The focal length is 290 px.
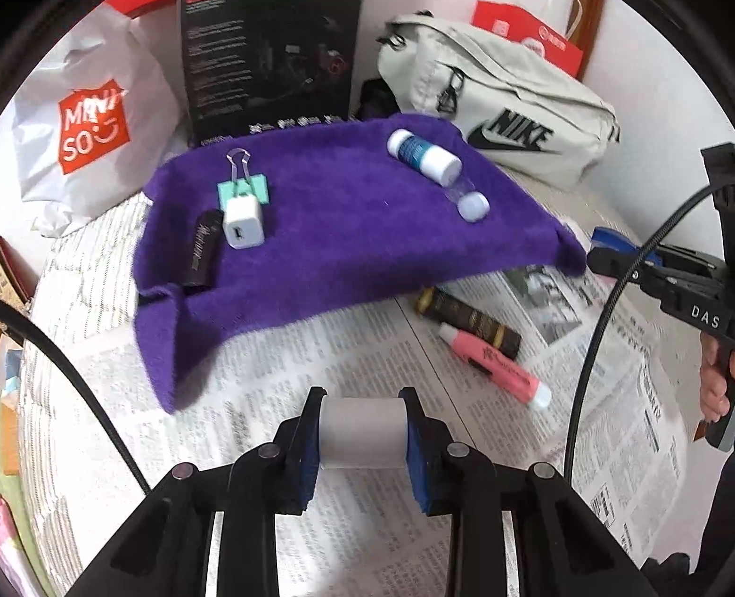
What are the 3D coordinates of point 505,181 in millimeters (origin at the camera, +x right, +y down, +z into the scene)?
(144, -125, 261)

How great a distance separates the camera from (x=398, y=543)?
0.105 m

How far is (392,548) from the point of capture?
10.3 centimetres

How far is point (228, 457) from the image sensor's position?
124mm

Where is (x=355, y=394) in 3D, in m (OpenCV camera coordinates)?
(-0.007, 0.053, 0.155)

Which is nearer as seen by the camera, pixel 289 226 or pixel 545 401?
pixel 545 401

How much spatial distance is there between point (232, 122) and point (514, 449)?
0.429 metres

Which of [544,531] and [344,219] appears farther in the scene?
[344,219]

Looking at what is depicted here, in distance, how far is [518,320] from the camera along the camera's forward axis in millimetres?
200

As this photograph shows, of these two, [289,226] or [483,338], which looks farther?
[289,226]

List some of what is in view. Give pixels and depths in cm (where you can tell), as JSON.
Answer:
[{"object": "towel", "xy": [348, 249]}, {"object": "white cylinder", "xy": [363, 433], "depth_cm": 8.8}, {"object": "newspaper", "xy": [272, 399], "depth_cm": 14.7}, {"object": "charger", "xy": [242, 222], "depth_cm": 18.5}, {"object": "bottle", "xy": [424, 156], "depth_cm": 26.6}]

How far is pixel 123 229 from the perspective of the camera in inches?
8.44

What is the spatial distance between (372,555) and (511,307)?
0.633 feet

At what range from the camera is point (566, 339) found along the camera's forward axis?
0.195 metres

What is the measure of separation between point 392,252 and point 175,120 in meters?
0.319

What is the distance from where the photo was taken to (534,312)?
20.7cm

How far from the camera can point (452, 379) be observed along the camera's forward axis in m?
0.166

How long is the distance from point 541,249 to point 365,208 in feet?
0.527
